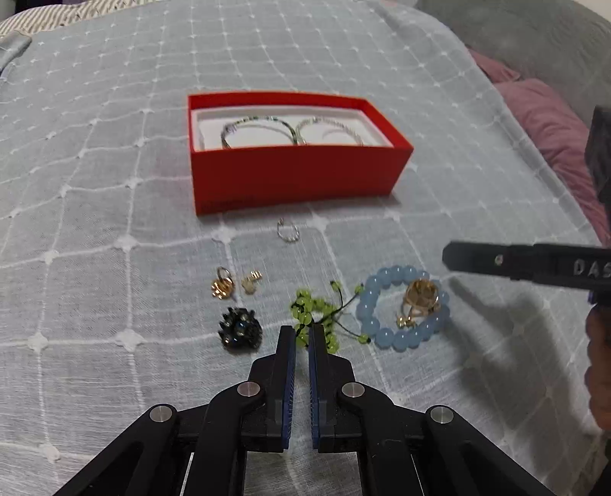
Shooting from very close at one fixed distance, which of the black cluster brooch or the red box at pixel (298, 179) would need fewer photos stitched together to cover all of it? the black cluster brooch
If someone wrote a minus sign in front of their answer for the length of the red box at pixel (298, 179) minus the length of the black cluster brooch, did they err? yes
